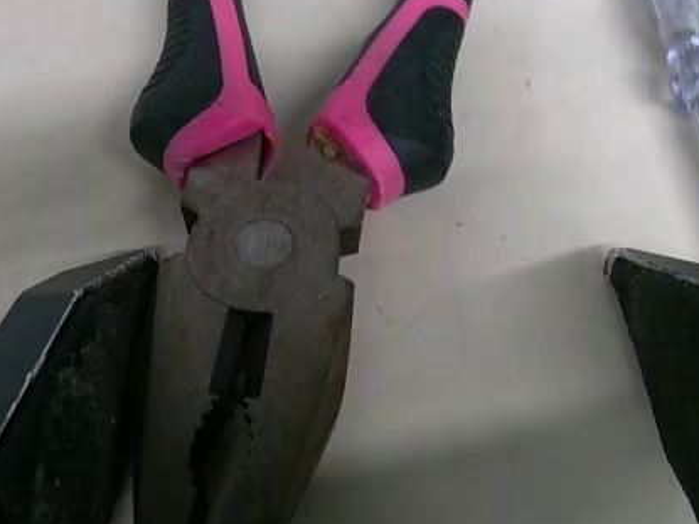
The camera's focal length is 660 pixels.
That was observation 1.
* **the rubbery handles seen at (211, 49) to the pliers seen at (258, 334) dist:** 1.9 inches
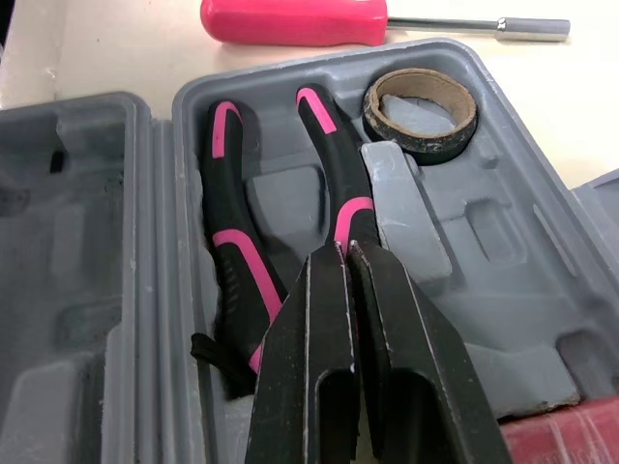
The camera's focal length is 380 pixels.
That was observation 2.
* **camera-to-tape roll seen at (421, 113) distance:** 5.3 inches
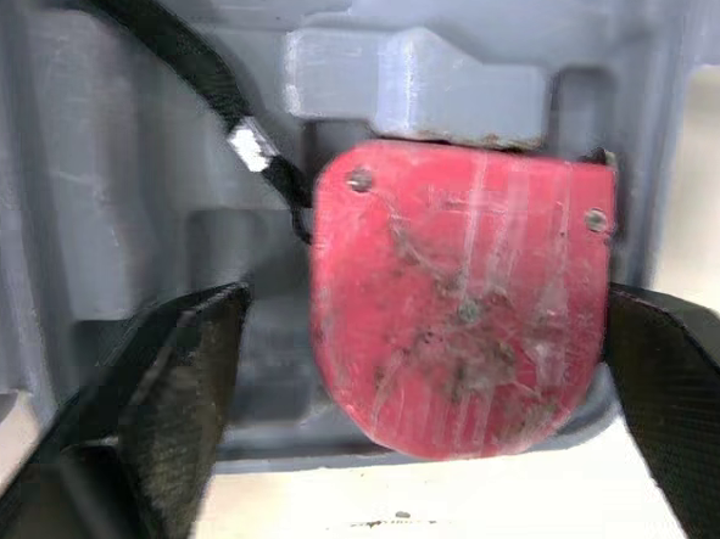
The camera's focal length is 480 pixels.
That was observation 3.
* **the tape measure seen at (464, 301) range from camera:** 3.3 inches
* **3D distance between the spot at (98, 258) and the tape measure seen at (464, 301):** 2.5 inches
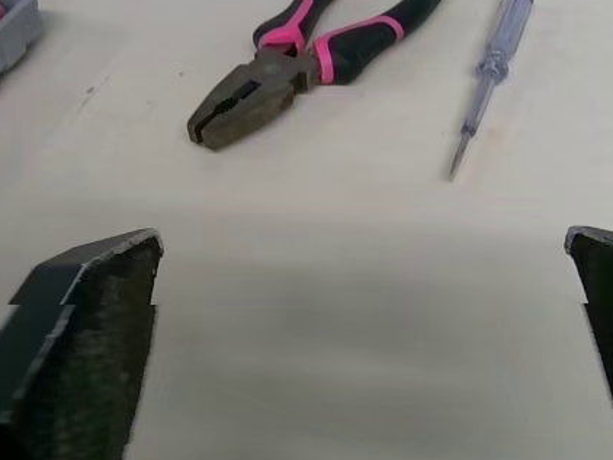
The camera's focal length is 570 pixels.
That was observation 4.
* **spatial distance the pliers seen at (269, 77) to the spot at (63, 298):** 6.5 inches
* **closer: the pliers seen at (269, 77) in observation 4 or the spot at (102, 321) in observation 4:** the spot at (102, 321) in observation 4
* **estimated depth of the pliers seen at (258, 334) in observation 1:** 3.2 inches
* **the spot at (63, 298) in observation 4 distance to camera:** 2.6 inches
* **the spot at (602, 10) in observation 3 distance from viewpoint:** 3.4 inches
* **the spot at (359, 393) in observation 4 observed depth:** 5.4 inches
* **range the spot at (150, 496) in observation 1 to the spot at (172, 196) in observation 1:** 1.9 inches
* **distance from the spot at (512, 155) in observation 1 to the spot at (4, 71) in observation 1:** 3.6 inches
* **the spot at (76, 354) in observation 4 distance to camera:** 2.6 inches
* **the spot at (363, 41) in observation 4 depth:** 9.1 inches
